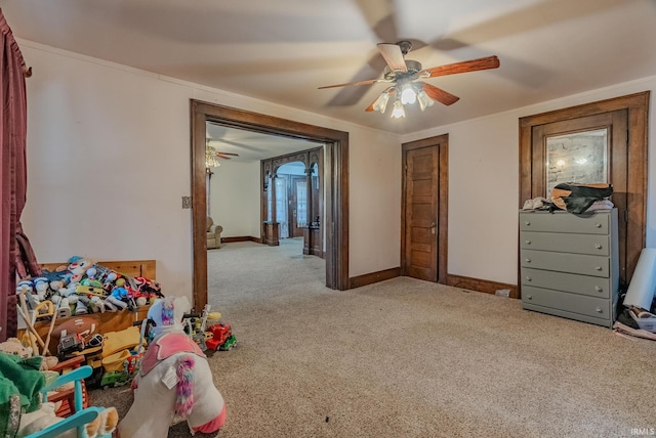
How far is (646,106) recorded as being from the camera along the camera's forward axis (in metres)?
2.96

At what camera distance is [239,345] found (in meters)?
2.53

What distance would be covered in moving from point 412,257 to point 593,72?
311 cm

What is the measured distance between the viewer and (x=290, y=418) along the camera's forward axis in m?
1.66

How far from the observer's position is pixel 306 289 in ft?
14.1

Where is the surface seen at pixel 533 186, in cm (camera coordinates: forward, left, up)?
(370, -246, 39)

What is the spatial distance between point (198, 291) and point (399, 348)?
1.94 m

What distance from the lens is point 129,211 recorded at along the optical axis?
8.73 ft

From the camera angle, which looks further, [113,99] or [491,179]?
[491,179]

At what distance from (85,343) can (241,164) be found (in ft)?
26.7

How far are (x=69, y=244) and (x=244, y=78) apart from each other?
2.00 metres

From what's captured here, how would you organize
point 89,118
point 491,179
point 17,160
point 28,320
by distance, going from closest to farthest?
point 28,320 → point 17,160 → point 89,118 → point 491,179

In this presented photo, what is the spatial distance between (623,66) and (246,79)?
10.9 ft

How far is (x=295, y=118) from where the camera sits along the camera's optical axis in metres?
3.78

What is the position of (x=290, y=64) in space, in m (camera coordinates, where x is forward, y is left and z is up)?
(2.60, 0.31, 1.30)

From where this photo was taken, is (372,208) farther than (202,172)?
Yes

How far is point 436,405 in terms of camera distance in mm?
1759

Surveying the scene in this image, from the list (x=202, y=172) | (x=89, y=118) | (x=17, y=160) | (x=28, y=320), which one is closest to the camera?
(x=28, y=320)

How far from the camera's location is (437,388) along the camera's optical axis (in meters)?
1.93

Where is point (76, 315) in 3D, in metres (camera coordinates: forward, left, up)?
(2.05, 1.67, -0.64)

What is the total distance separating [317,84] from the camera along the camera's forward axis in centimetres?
299

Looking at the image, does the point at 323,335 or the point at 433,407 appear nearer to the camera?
the point at 433,407

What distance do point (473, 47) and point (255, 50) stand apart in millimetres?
1635
